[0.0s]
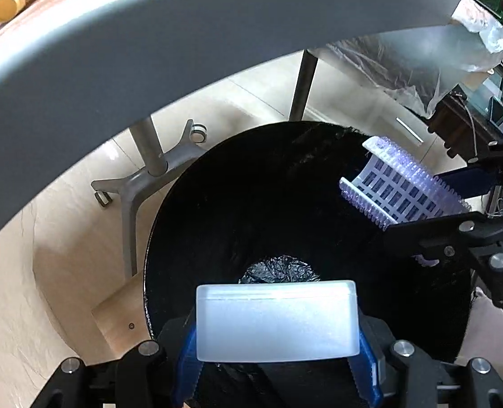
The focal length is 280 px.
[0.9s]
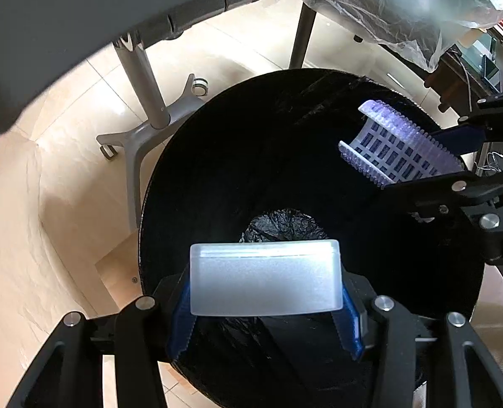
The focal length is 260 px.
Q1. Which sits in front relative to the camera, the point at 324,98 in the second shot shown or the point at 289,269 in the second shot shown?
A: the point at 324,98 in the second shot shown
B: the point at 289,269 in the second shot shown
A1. B

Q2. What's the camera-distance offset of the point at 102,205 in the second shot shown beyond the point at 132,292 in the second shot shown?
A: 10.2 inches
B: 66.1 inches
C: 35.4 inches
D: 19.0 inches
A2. D

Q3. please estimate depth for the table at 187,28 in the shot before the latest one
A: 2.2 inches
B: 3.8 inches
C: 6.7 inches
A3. A

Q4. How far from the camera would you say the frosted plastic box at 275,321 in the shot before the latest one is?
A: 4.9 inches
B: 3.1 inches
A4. B

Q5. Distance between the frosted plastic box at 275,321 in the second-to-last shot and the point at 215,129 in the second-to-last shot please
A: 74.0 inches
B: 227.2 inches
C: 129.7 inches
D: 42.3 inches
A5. D

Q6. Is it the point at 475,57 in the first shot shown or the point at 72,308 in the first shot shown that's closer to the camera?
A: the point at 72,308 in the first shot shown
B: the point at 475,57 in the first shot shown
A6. B

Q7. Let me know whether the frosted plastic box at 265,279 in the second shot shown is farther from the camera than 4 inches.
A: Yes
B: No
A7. B

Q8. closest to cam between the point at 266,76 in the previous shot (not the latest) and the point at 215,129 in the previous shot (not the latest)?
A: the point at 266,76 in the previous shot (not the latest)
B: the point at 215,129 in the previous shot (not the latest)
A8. B

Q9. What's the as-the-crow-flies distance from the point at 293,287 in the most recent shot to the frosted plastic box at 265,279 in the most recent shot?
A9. 0.4 inches

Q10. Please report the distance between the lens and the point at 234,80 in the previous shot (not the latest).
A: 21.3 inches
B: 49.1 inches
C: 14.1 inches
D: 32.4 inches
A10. B

